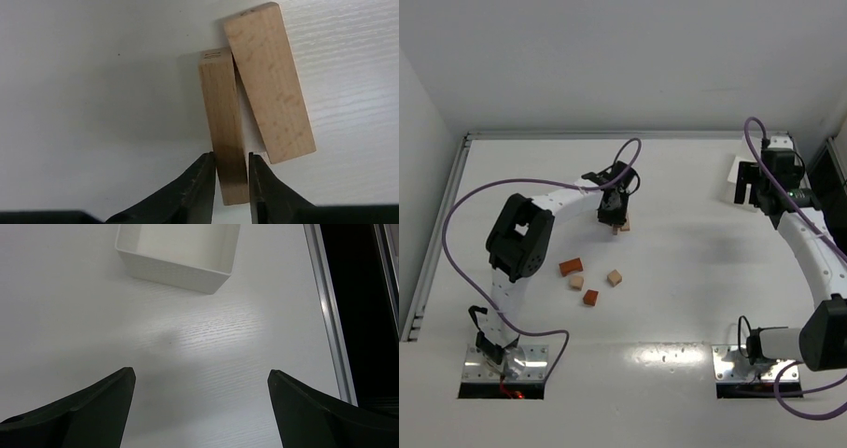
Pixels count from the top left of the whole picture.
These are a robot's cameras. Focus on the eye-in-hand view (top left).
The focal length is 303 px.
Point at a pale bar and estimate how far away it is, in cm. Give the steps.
Pixel: (223, 113)
Edge pixels: (209, 129), (241, 124)
Size in the image = √((241 − 209)² + (129 − 124)²) = 32 px
True size ≈ 1.4 cm
Distance from the camera = focal length × true size / size in the image = 303 × 1.4 / 32 = 13.3 cm
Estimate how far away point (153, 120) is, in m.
0.16
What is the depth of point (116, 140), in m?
0.16
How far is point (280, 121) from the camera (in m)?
0.15
